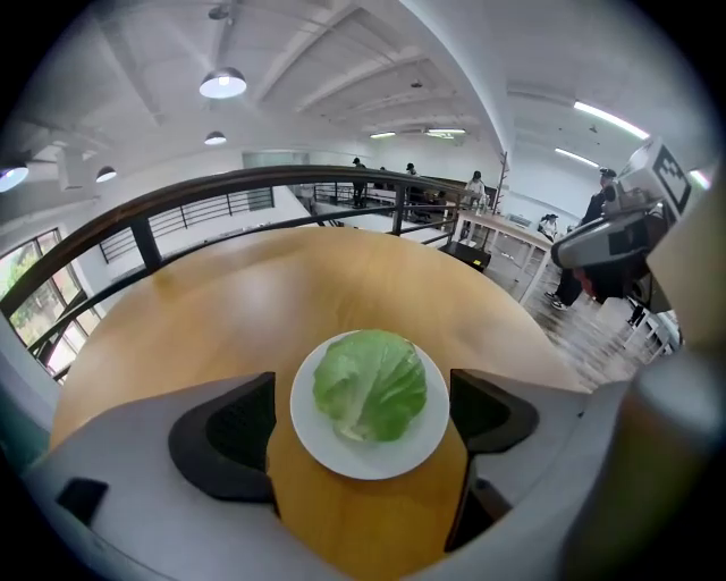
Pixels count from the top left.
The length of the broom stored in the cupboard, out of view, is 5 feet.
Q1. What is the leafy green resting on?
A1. A white plate

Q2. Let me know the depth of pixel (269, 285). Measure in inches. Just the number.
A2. 11.6

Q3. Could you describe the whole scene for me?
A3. A two-jawed gripper is held over a round wooden table, where a green leaf lies on a white plate. Behind a dark railing is a bright, white-walled space with hanging lamps and several people in the background. Part of another device with a black-and-white square marker shows on the right.

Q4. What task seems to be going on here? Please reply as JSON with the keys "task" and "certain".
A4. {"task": "handling a leafy green or the plate with a gripper", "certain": false}

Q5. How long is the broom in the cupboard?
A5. The broom in the cupboard is 5 feet long.

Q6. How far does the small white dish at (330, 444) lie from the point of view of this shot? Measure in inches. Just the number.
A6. 4.2

